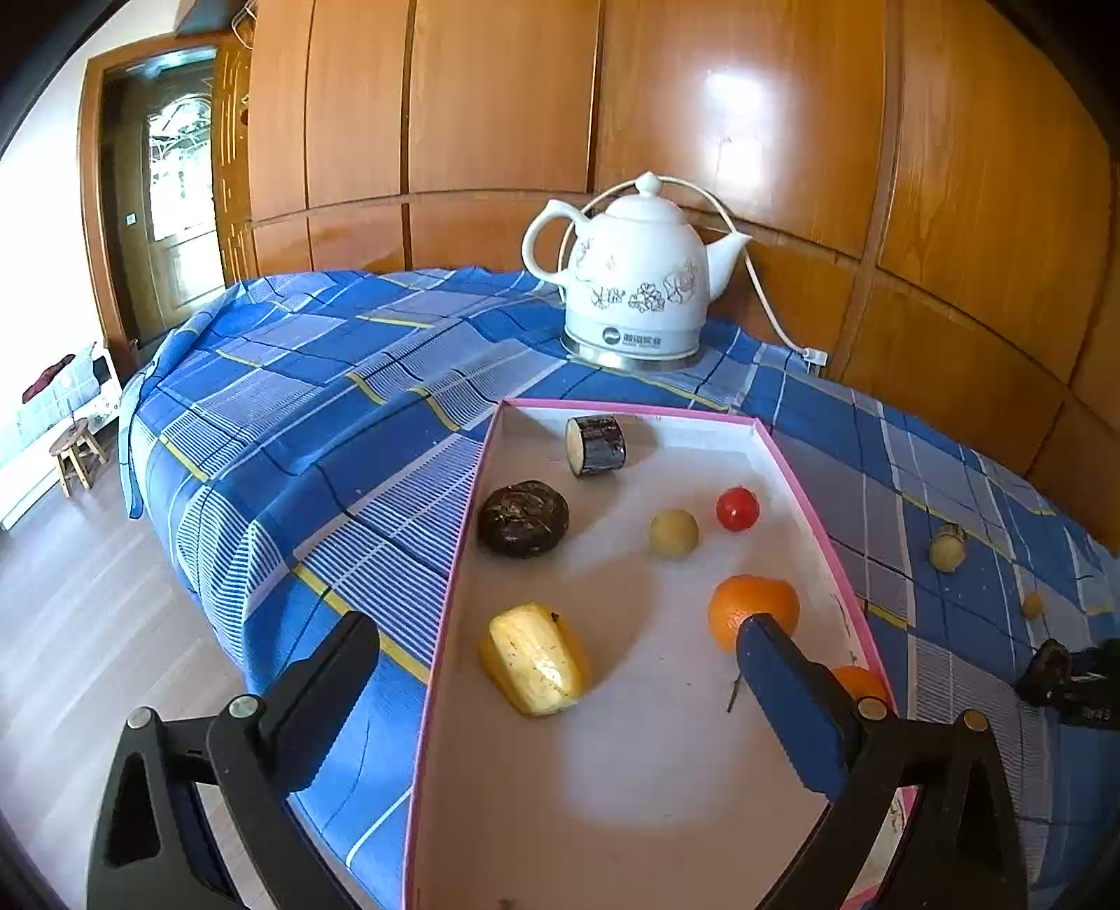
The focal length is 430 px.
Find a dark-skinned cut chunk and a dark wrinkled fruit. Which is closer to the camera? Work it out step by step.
Dark-skinned cut chunk: at (597, 445), depth ≈ 24.9 cm
Dark wrinkled fruit: at (523, 519), depth ≈ 20.8 cm
Compare the depths: 20.8 < 24.9
Closer: dark wrinkled fruit
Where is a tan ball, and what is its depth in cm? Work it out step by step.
Position in the image: (674, 534)
Edge pixels: (674, 509), (674, 559)
Size in the image = 559 - 509 = 50 px
Real size ≈ 2.6 cm
Depth = focal length * real size / size in the image = 430 * 2.6 / 50 = 22.4 cm
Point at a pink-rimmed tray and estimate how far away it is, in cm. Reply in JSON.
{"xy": [449, 617], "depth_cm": 16.2}
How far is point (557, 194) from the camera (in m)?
0.52
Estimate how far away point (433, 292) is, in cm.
60.1
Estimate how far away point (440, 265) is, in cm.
69.2
